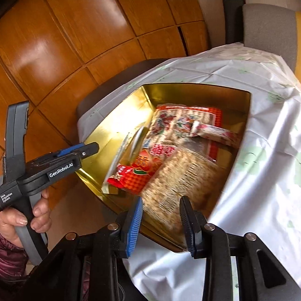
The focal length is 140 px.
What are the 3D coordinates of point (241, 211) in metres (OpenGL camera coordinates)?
(0.114, -0.076, -0.141)

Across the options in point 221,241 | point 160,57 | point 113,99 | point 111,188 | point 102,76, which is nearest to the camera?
point 221,241

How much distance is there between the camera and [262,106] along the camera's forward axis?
222 millimetres

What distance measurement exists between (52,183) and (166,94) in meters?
0.310

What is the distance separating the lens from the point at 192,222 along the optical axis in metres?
0.077

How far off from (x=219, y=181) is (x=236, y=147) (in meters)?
0.070

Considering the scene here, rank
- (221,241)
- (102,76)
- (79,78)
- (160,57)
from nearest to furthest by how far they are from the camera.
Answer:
1. (221,241)
2. (79,78)
3. (102,76)
4. (160,57)

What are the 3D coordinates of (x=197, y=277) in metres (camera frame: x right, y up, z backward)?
(0.052, -0.148, -0.110)

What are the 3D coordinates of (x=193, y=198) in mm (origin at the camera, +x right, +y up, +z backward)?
(50, -56, -154)

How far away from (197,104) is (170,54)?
89.9 cm

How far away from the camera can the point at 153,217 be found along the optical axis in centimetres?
15.8

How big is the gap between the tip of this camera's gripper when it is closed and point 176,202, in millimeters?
41

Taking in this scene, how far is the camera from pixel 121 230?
0.243 feet

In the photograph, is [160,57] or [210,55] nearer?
[210,55]

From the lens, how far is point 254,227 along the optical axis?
0.389ft

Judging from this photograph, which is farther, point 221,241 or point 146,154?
point 146,154

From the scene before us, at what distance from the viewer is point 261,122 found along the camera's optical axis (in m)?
0.201

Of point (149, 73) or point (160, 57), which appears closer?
point (149, 73)

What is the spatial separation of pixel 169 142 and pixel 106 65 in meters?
0.796

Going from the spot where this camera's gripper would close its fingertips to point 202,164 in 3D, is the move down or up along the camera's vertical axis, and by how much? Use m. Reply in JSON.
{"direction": "up", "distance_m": 0.030}

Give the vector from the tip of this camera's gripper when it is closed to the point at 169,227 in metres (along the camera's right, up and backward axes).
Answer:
(0.010, -0.041, -0.019)

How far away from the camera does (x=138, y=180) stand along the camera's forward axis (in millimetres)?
218

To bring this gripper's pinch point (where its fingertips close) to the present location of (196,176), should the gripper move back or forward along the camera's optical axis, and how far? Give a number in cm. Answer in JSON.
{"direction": "forward", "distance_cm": 3.9}

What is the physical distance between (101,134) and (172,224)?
247 mm

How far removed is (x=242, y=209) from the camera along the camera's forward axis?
0.142 meters

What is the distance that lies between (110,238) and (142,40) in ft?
3.484

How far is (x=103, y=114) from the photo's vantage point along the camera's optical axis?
45.2cm
